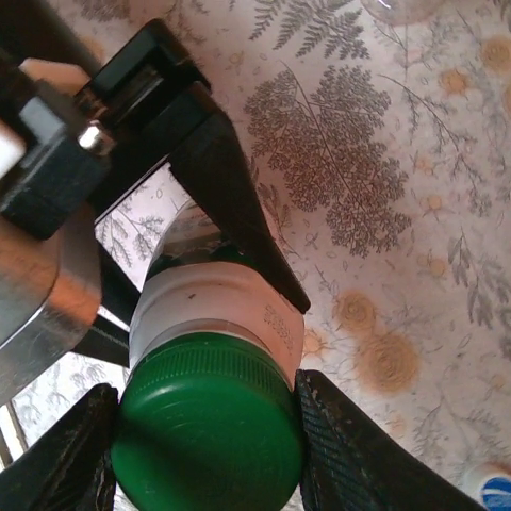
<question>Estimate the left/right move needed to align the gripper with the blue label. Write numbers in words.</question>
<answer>Right by one hundred ninety-six millimetres.</answer>
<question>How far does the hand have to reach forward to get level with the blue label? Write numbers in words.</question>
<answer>One hundred millimetres.</answer>
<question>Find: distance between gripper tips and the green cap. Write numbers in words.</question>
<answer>Seventeen millimetres.</answer>
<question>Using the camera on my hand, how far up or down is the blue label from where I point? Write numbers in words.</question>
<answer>Down by one hundred eighty-six millimetres.</answer>
